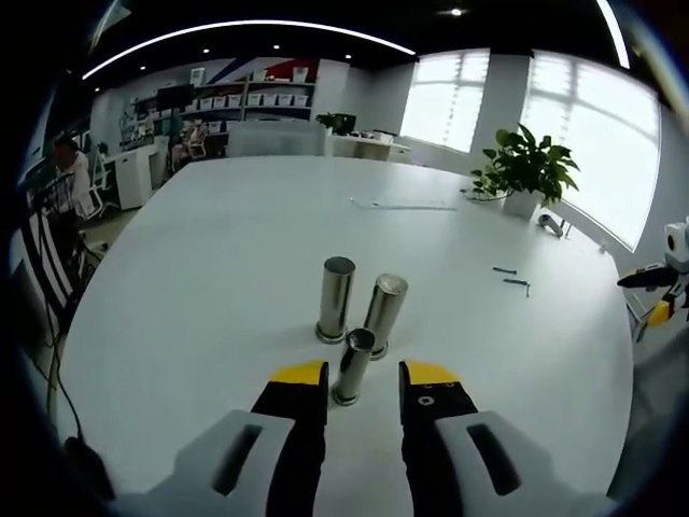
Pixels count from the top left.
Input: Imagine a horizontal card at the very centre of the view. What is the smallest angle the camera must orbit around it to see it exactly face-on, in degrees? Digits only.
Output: 57
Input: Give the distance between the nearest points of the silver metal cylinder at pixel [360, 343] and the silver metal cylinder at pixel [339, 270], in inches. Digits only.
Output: 1.6
